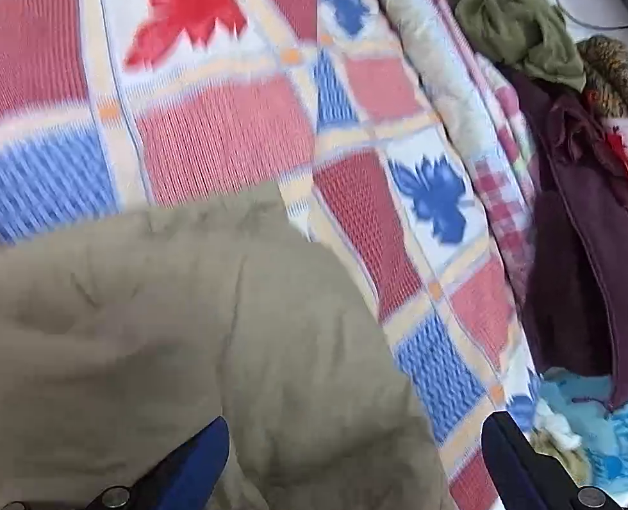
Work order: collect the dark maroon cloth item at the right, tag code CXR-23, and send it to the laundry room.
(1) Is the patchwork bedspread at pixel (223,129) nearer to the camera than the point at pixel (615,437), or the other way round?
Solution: The patchwork bedspread is closer to the camera.
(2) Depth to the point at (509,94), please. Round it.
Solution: 49 cm, roughly.
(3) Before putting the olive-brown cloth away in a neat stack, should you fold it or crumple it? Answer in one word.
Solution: Fold
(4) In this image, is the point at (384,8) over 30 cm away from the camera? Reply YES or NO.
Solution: YES
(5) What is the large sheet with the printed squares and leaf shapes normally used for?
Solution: Covering a bed
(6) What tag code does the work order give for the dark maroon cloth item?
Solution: The tag code for the dark maroon cloth item is CXR-23.
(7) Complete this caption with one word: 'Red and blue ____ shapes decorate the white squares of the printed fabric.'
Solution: Leaf
